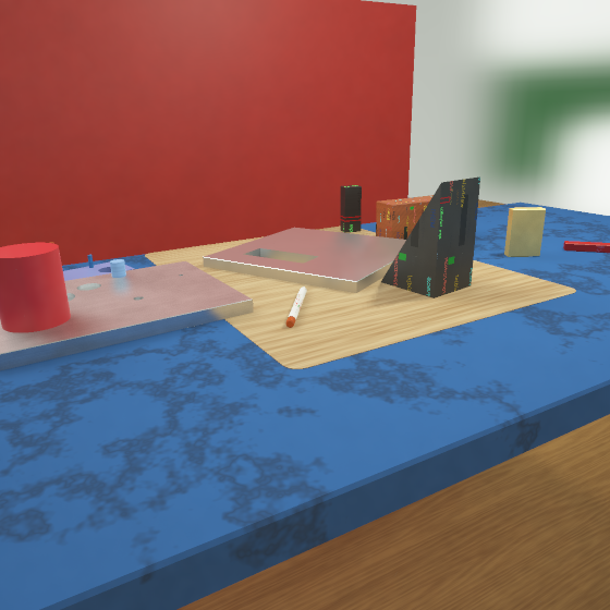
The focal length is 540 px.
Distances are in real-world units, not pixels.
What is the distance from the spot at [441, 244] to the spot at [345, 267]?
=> 4.7 inches
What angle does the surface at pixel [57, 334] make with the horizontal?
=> 1 degree
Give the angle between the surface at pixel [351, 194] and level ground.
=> 90 degrees
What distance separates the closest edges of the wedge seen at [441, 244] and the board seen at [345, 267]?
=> 0.2 inches
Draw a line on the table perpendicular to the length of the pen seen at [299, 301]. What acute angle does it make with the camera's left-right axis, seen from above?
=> 7 degrees
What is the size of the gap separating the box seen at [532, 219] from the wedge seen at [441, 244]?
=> 5.3 inches
